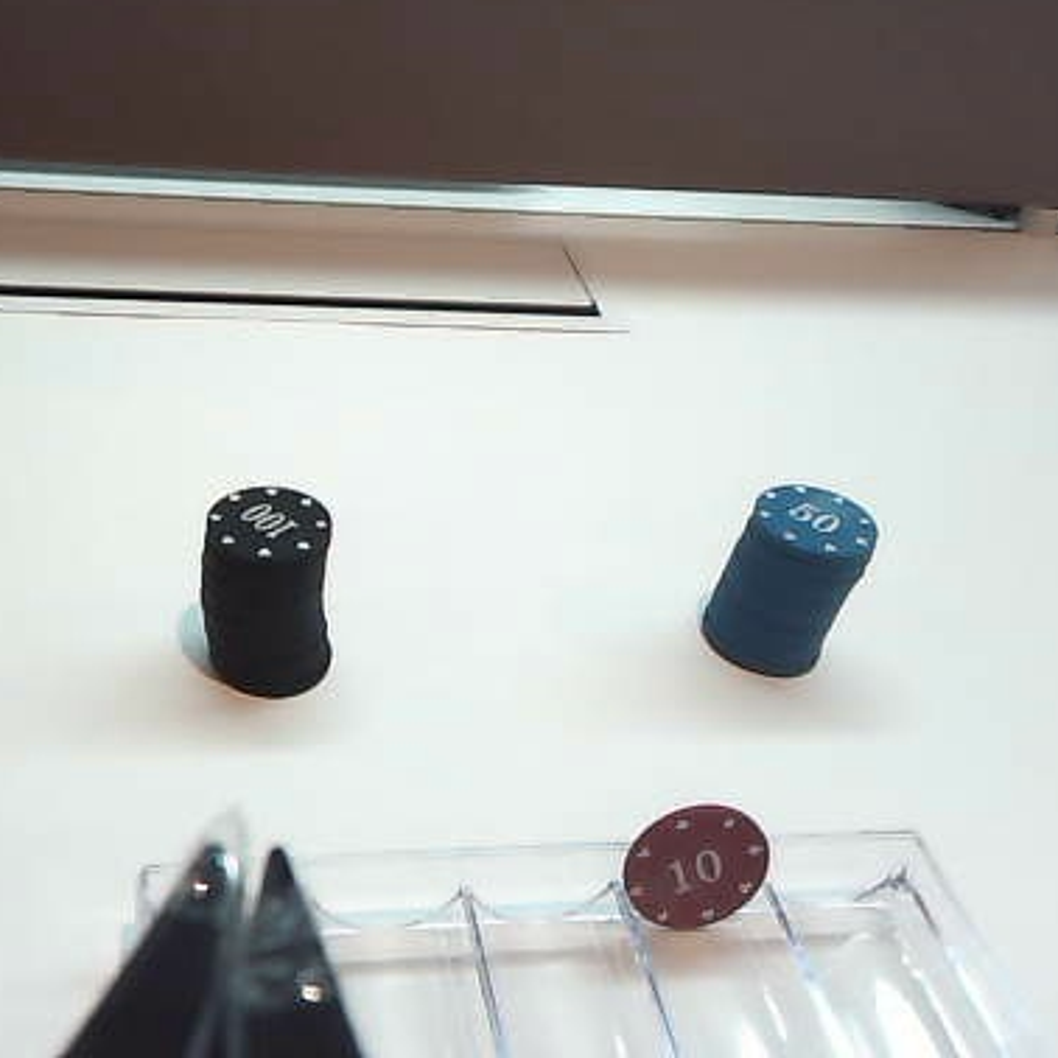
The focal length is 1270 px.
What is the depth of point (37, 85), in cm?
69.5
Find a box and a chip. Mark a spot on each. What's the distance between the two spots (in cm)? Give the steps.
Box: pixel (843, 958), depth ≈ 32.7 cm
Chip: pixel (695, 863), depth ≈ 31.9 cm
Difference across the image ≈ 4.8 cm
Depth difference = 32.7 - 31.9 = 0.8 cm
Straight-line distance = √(difference across the image² + depth difference²) = √(4.8² + 0.8²) = 4.9 cm
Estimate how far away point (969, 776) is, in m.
0.39
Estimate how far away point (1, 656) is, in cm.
39.9
